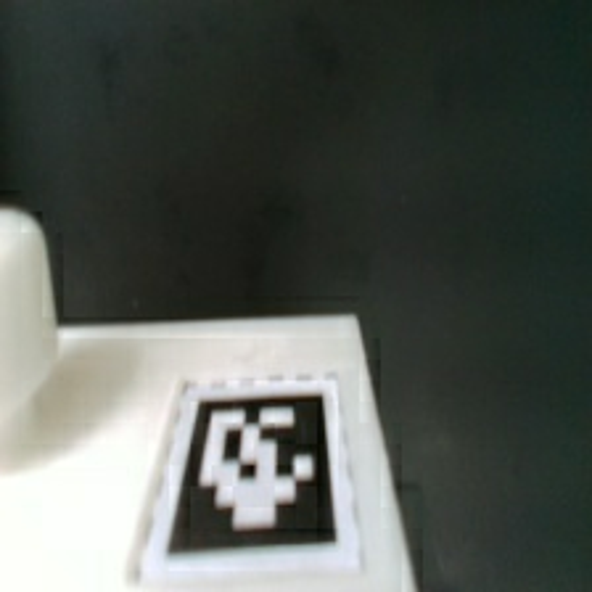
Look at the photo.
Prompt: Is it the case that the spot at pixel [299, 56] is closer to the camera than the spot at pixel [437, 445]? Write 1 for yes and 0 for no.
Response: 1

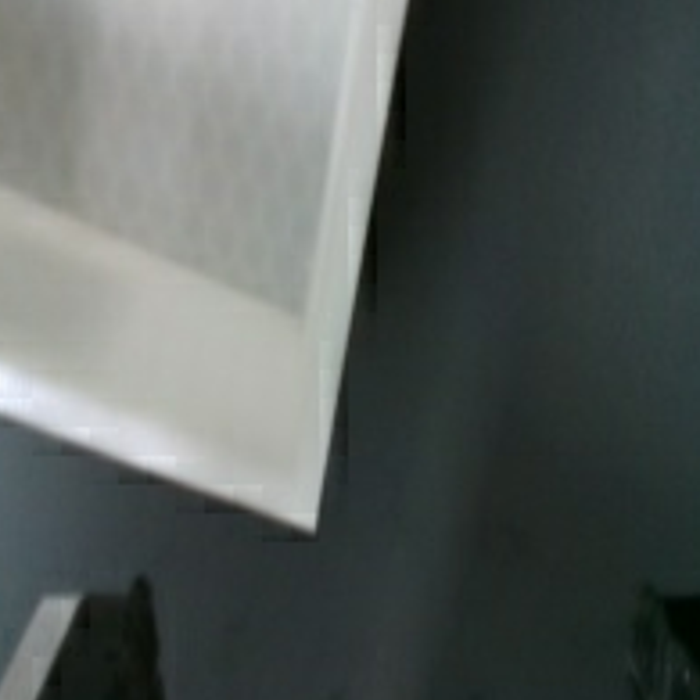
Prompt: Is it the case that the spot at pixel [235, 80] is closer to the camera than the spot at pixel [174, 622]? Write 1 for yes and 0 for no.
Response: 1

